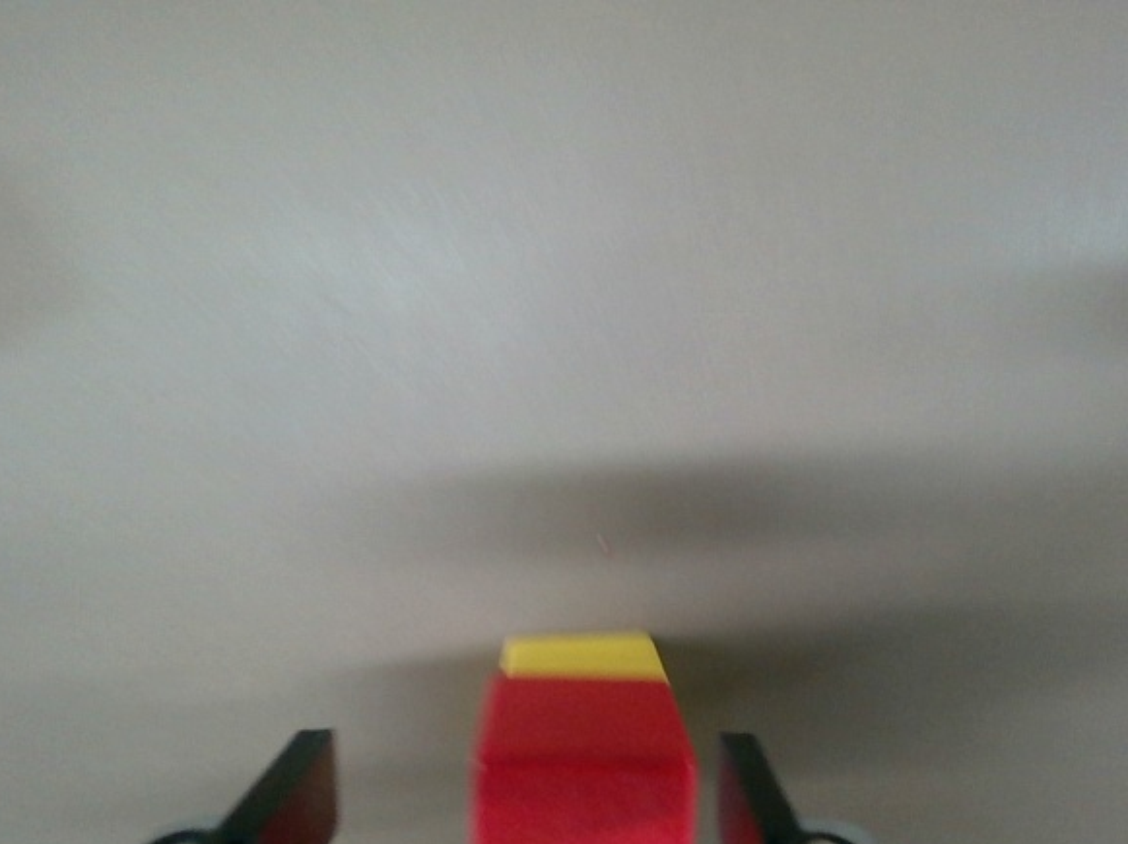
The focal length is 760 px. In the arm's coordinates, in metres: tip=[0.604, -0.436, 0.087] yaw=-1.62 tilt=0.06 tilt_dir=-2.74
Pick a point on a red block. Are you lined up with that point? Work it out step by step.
Red block: at (583, 767)
Going straight down, the gripper lands at: (537, 615)
Offset right in the picture ≈ 0.012 m
Offset up in the picture ≈ -0.008 m
Picture right, in the arm's axes = (cos(yaw), sin(yaw)) = (cos(-1.62), sin(-1.62)) = (-0.049, -0.999)
Picture up, in the arm's axes = (-sin(yaw), cos(yaw)) = (0.999, -0.049)
Move = offset right * picture right + offset up * picture up = 0.012 * (-0.049, -0.999) + (-0.008) * (0.999, -0.049) = (-0.009, -0.012) m
New position = tip + move = (0.604, -0.436) + (-0.009, -0.012) = (0.595, -0.448) m
Length of the move = sqrt((-0.009)^2 + (-0.012)^2) = 0.015 m
Lined up (within 0.02 m)? 0.015 < 0.02, so yes
